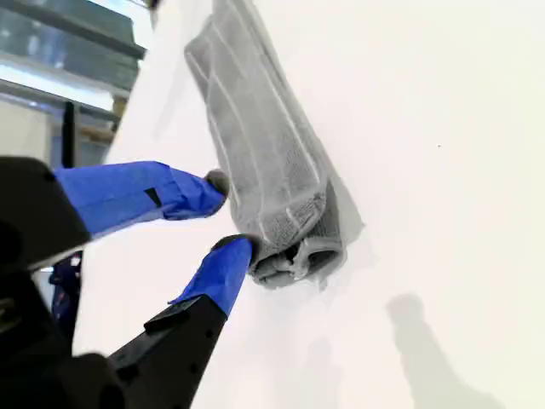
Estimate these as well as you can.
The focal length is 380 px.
Operator: What distance is point (524, 298) from the camera at in centimeters? Just the number.
Robot: 15.5
Operator: So how far away from us is point (77, 48) in this picture in centimeters? Just the number.
Robot: 300.9
Operator: How far does point (403, 108) sit from point (77, 48) in centimeters? Just the number.
Robot: 342.2
Operator: What's the range from the camera to point (301, 388) in centimeters? Just the number.
Robot: 24.9
Operator: Please verify whether the lens is less than 8.6 centimeters from point (360, 378). Return a boolean.
Robot: false
